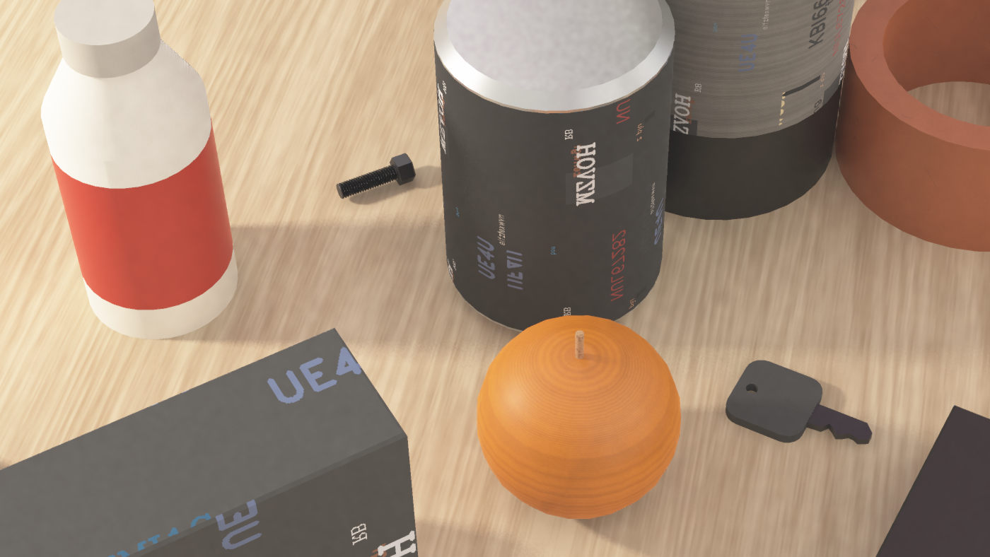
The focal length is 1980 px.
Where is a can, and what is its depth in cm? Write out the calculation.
Location: (554, 153)
Edge pixels: (441, 166), (667, 166)
Span in the image = 667 - 441 = 226 px
Physical span ~ 7.2 cm
Depth = focal length * physical span / span in the image = 1980 * 7.2 / 226 = 63.1 cm
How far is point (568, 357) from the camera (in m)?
0.58
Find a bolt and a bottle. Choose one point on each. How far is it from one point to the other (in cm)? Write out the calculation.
Bolt: at (382, 176), depth ~ 70.8 cm
Bottle: at (138, 172), depth ~ 61.0 cm
Offset across the image ~ 7.0 cm
Depth offset = 70.8 - 61.0 = 9.8 cm
Straight-line distance = sqrt(offset across the image**2 + depth offset**2) = sqrt(7.0**2 + 9.8**2) = 12.0 cm
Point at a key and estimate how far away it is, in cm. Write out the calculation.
Location: (787, 406)
Edge pixels: (735, 385), (869, 439)
Span in the image = sqrt((869 - 735)**2 + (439 - 385)**2) = 144 px
Physical span ~ 4.6 cm
Depth = focal length * physical span / span in the image = 1980 * 4.6 / 144 = 63.2 cm
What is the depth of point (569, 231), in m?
0.62
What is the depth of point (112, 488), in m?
0.42
